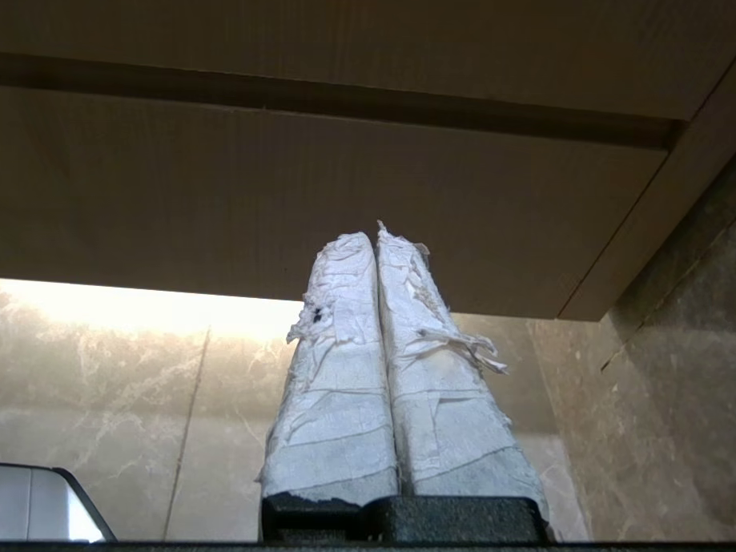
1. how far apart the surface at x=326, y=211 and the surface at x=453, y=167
138mm.
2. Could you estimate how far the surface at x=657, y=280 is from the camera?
649mm.
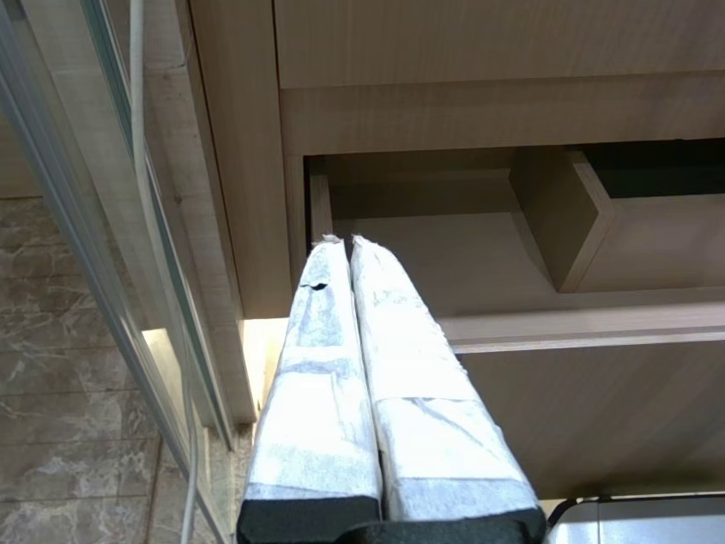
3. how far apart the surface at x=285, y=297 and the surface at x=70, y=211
394mm.
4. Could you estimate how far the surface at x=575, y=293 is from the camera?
646mm.
